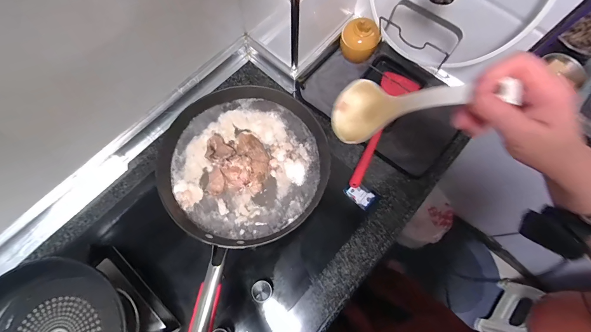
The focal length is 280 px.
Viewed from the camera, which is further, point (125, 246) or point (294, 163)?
point (125, 246)

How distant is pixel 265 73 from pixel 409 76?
0.377 m

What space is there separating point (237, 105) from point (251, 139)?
0.084 metres

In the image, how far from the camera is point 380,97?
0.340 m

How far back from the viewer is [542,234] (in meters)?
0.305

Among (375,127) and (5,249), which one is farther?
(5,249)

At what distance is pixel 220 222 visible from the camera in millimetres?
503

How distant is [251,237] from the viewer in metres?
0.492

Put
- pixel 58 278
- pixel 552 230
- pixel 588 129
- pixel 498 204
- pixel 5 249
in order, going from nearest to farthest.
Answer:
pixel 552 230 < pixel 58 278 < pixel 5 249 < pixel 588 129 < pixel 498 204

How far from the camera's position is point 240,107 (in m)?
0.575

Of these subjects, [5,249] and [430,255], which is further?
[430,255]

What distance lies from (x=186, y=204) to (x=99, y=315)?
0.250 metres

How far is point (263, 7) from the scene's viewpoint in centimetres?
57.9

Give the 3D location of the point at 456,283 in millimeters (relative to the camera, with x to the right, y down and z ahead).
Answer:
(830, 607, 1456)

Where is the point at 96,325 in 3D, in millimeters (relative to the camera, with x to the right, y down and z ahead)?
(-353, 284, 499)

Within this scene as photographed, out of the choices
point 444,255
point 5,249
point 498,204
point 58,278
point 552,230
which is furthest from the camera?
point 444,255

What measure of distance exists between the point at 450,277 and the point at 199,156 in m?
1.489

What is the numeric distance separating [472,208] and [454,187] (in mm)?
128

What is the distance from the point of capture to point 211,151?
535 millimetres

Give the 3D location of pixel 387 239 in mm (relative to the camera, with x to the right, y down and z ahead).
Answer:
(200, 160, 614)

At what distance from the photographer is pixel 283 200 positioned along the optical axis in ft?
1.689

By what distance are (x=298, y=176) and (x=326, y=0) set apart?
0.546 metres

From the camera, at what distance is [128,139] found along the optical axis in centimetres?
65.8
